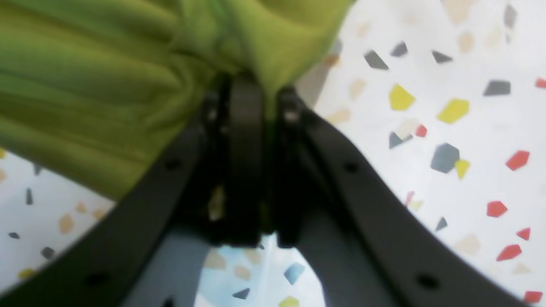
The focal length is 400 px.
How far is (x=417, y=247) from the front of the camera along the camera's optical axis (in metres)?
0.07

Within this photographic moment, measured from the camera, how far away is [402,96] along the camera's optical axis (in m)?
0.19

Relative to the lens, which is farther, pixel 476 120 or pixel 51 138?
pixel 476 120

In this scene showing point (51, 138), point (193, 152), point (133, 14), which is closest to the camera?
point (193, 152)

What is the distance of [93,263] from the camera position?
0.06 metres

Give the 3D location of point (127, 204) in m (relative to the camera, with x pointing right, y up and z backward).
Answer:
(-0.027, -0.009, -0.074)

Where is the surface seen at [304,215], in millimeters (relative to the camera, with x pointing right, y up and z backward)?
(7, -15, -98)

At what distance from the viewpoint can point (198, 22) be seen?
0.13m

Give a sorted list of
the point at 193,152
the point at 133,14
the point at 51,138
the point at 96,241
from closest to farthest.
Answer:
the point at 96,241, the point at 193,152, the point at 133,14, the point at 51,138

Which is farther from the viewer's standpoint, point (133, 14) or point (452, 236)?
point (452, 236)

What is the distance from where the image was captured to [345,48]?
7.19 inches

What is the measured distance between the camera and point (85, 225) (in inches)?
8.09

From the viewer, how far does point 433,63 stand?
0.599 ft

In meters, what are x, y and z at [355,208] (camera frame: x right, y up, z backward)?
(0.015, -0.010, -0.072)

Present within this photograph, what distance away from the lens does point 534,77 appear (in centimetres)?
18.3

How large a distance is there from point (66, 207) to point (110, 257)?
0.542 feet

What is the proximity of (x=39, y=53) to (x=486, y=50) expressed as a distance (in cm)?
18.7

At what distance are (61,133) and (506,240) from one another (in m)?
0.21

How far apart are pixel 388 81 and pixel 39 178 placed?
0.591 ft

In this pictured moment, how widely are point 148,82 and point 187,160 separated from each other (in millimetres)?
71

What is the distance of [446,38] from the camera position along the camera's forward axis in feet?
0.59

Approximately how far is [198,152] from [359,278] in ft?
0.14

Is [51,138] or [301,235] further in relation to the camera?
[51,138]
